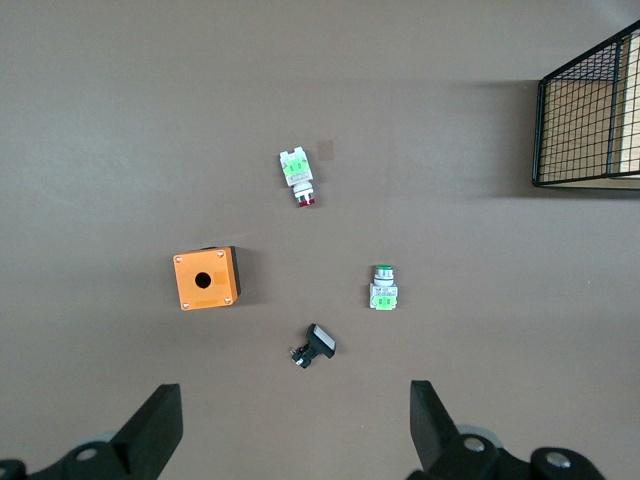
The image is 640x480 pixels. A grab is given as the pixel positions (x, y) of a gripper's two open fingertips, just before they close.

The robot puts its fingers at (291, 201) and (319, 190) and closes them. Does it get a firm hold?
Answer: Yes

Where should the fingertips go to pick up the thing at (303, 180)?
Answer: [[281, 184], [318, 172]]

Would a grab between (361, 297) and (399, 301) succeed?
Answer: Yes

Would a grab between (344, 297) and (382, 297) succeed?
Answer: No

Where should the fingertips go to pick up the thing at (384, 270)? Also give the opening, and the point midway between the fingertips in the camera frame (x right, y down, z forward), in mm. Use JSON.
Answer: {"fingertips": [[363, 285], [401, 286]], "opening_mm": 58, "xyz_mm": [89, 63, 584]}

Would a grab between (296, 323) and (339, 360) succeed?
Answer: Yes

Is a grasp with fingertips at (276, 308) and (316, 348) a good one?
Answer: No

